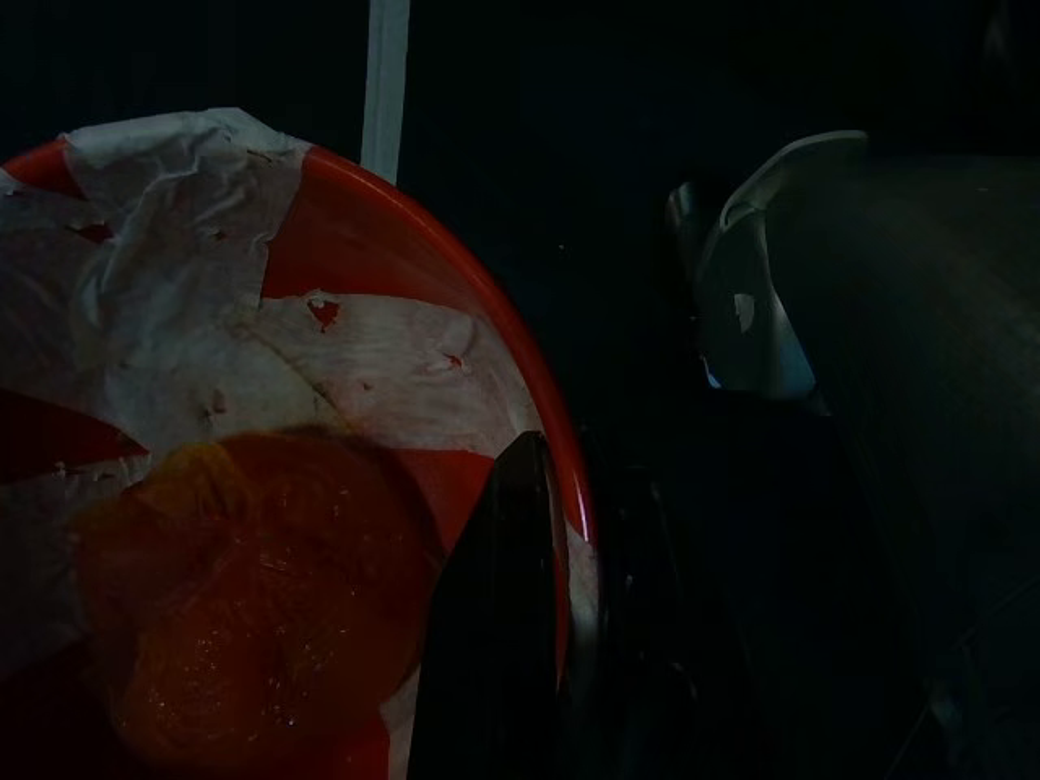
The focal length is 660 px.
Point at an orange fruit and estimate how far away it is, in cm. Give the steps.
Pixel: (244, 585)
Opposite edges: (232, 437), (300, 748)
Span in the image = √((300 − 232)² + (748 − 437)²) = 318 px
True span ≈ 6.8 cm
Depth = focal length × true span ÷ span in the image = 660 × 6.8 ÷ 318 = 14.1 cm
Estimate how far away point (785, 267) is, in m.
0.232
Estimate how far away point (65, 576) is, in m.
0.144
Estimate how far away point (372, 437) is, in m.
0.144
